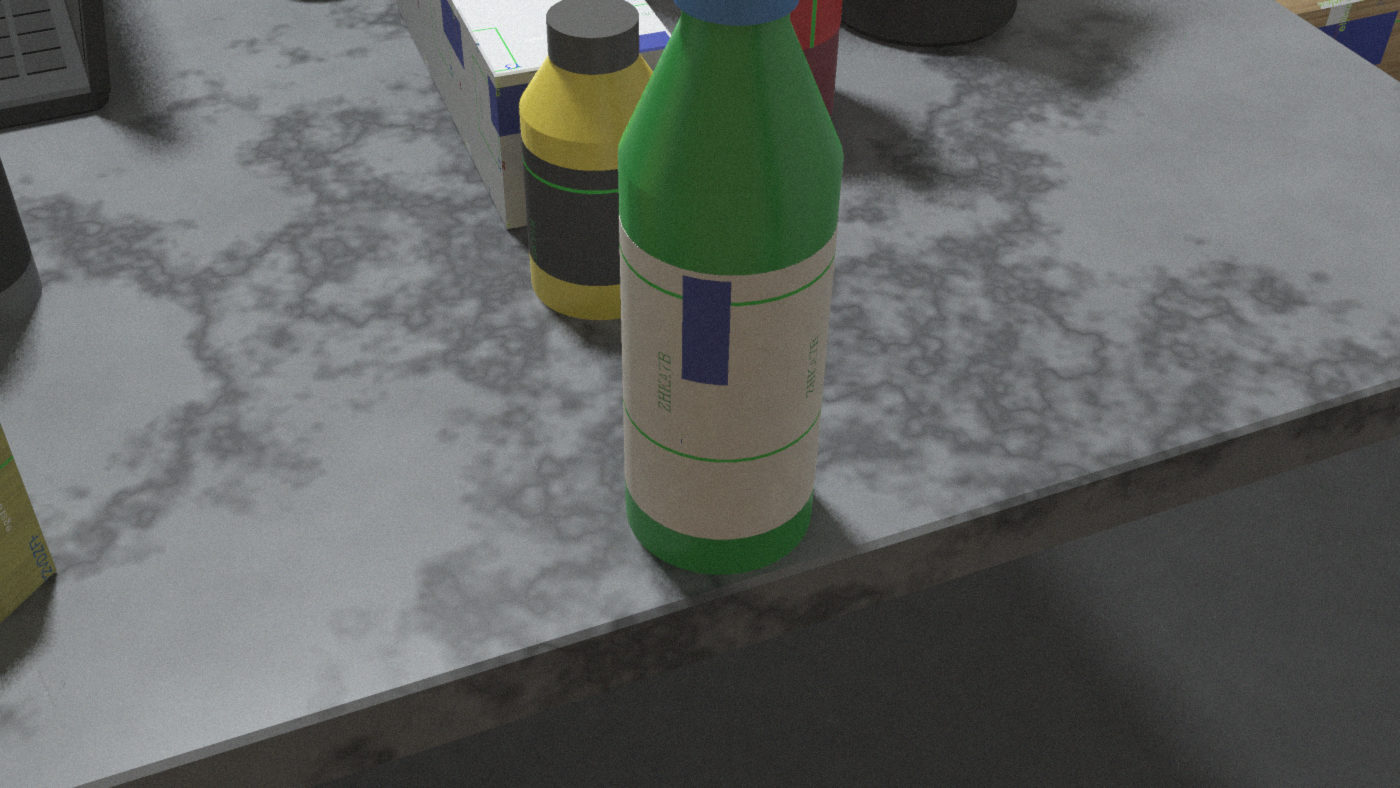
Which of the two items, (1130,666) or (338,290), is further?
(1130,666)

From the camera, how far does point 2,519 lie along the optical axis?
41.6 centimetres

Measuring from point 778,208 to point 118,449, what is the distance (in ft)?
0.799

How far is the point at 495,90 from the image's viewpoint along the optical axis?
1.771 feet

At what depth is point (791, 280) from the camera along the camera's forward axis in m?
0.382

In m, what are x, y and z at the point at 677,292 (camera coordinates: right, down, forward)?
(-0.006, -0.026, 0.383)

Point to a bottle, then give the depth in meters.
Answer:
[579,153], 0.493 meters

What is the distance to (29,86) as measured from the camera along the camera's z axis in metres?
0.632

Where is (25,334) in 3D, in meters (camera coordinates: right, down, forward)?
(-0.234, -0.021, 0.526)

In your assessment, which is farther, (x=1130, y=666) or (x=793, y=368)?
(x=1130, y=666)

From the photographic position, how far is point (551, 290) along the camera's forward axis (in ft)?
1.760

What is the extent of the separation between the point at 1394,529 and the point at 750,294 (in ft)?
4.901

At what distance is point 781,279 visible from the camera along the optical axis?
38.0 cm

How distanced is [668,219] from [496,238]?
217 millimetres

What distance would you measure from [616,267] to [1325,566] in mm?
1316

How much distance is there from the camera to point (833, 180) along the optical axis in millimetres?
375

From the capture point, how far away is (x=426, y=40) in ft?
2.157

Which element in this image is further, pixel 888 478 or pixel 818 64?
pixel 818 64
